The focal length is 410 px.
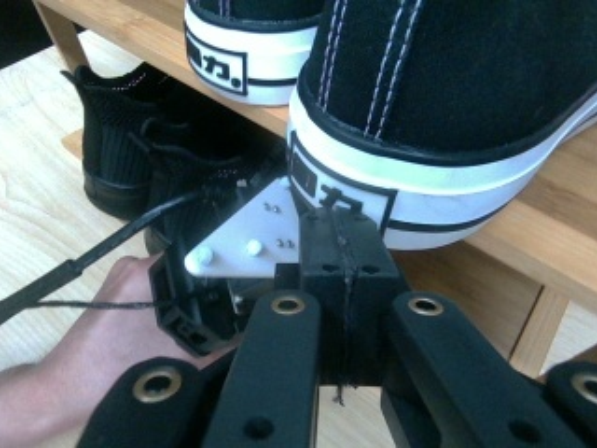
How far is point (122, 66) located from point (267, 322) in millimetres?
522

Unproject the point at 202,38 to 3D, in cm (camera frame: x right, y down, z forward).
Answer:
(-3.5, -6.8, 14.7)

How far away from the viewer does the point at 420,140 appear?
0.382ft

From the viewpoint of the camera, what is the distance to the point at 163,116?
0.29 m

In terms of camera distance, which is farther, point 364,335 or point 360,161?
point 360,161

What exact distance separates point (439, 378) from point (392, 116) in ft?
0.26

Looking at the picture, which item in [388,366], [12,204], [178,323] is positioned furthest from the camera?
[12,204]

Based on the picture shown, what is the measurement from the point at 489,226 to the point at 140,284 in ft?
0.61

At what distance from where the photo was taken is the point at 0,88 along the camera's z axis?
0.47 m

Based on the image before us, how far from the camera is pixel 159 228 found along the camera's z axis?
0.936 ft

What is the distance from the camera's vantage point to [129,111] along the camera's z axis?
0.28 meters

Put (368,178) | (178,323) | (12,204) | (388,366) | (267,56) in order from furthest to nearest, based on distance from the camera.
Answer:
(12,204), (178,323), (267,56), (368,178), (388,366)

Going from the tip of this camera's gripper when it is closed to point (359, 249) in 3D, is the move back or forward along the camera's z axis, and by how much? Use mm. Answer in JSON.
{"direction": "back", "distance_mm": 23}

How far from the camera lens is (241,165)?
271mm

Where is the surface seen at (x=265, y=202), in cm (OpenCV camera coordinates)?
(-1.6, -1.1, 20.5)

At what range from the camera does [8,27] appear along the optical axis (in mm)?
577

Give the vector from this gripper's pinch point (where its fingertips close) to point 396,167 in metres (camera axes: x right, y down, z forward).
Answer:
(0.021, -0.023, 0.006)

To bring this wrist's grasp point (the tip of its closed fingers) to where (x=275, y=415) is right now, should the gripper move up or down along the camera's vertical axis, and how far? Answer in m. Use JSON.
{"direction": "down", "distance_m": 0.018}

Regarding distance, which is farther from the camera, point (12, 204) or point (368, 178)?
point (12, 204)

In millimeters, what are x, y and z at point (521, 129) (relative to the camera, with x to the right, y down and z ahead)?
(62, -26, 114)

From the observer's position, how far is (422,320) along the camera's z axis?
0.227 ft

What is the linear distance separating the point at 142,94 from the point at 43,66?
0.27m

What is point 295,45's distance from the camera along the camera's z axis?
14.6 centimetres

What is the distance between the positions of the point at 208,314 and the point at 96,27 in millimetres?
161

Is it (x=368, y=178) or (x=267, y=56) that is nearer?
(x=368, y=178)

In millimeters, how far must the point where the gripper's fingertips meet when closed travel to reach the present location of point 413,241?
27

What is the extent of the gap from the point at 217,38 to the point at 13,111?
16.58 inches
